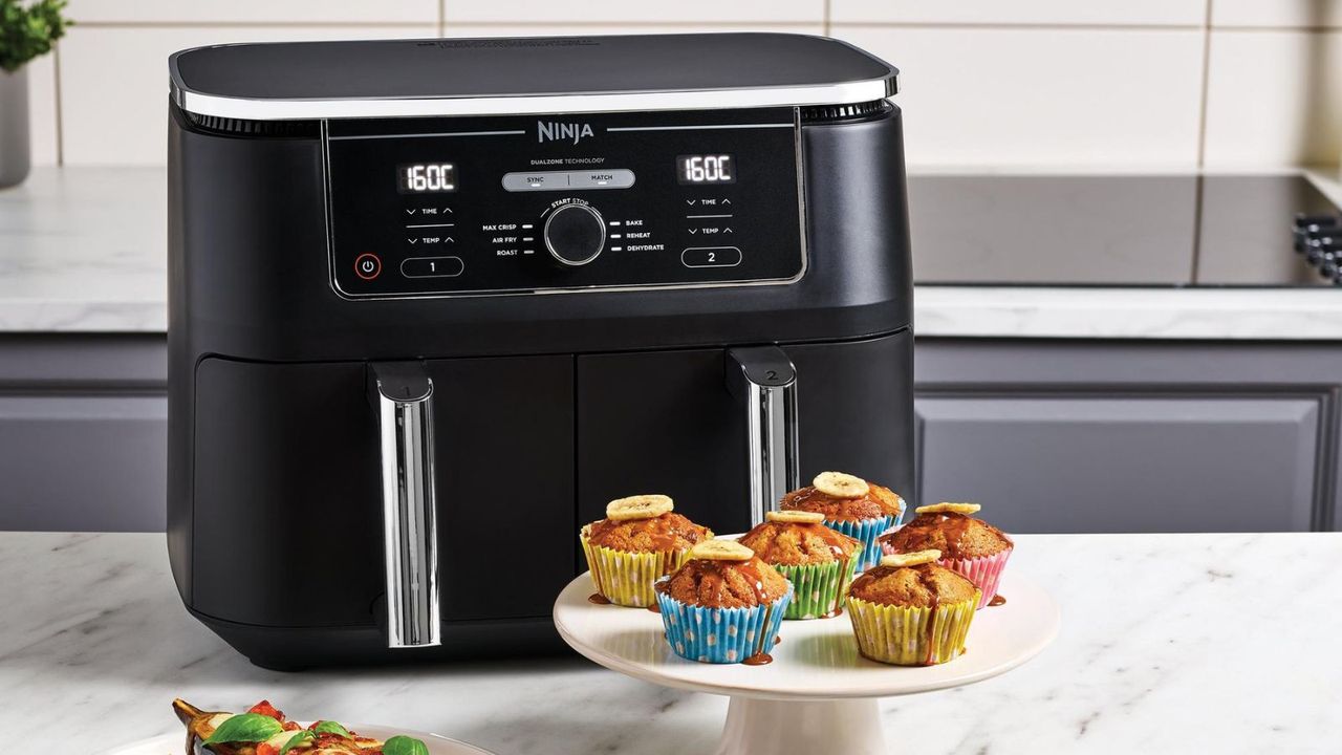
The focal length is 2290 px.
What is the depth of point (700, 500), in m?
1.320
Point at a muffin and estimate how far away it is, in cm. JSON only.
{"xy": [636, 548], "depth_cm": 119.8}
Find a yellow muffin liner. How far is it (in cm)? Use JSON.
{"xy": [911, 631], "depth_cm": 110.5}
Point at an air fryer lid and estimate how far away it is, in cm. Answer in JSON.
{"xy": [523, 77], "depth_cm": 128.4}
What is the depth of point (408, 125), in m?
1.253
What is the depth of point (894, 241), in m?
1.321
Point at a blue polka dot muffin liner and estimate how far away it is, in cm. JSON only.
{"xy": [721, 629], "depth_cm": 111.2}
